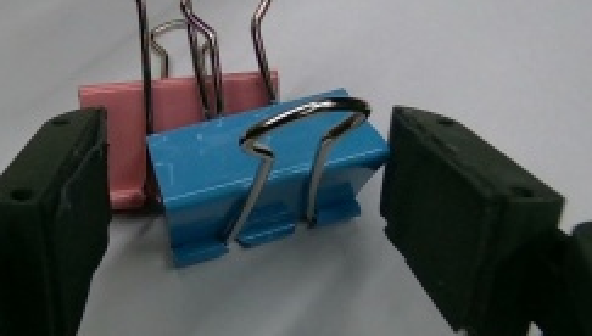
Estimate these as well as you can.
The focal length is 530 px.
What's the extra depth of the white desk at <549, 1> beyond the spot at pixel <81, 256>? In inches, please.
around 3.4 in
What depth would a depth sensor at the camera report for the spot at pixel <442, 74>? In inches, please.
around 5.7 in
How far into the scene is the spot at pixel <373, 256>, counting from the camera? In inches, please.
around 4.7 in
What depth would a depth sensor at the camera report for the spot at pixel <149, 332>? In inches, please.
around 4.1 in
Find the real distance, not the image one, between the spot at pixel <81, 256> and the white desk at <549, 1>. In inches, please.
around 5.8 in
